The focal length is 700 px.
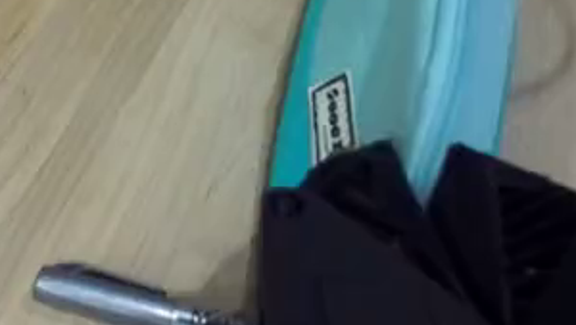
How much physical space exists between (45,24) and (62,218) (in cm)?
8.3

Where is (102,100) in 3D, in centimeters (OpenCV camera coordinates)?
(-7.1, -2.4, 26.4)

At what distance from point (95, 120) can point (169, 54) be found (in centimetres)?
4.3

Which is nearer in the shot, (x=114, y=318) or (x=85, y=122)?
(x=114, y=318)

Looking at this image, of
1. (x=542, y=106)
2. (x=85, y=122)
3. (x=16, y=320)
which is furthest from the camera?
(x=542, y=106)

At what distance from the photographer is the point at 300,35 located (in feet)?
0.999

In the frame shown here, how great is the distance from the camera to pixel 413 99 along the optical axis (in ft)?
0.675

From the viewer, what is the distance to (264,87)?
0.287 metres

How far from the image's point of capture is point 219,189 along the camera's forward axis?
0.261 meters

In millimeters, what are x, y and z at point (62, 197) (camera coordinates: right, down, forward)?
(-79, 12, 243)

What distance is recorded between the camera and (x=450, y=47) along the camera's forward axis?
20.8 cm

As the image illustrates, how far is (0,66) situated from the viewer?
25.9 cm

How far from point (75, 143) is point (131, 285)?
5.9 centimetres

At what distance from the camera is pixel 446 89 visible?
0.206 meters

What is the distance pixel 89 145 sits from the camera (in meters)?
0.254

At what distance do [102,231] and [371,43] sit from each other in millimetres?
112

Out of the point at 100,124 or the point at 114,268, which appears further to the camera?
the point at 100,124

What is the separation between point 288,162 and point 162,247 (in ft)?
0.175

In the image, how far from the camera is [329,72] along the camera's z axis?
0.232m

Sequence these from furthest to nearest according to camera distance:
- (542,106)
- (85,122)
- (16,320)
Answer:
(542,106)
(85,122)
(16,320)

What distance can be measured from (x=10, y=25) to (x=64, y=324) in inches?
4.70

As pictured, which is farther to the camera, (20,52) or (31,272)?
(20,52)

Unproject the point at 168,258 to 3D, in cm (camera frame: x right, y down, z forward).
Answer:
(-4.2, 3.3, 24.4)
